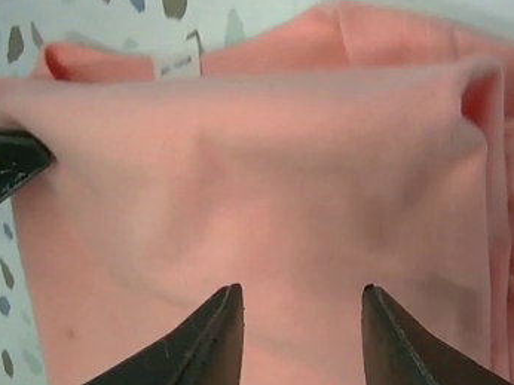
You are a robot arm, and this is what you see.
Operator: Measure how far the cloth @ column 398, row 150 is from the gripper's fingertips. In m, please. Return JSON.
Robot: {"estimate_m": 0.045}
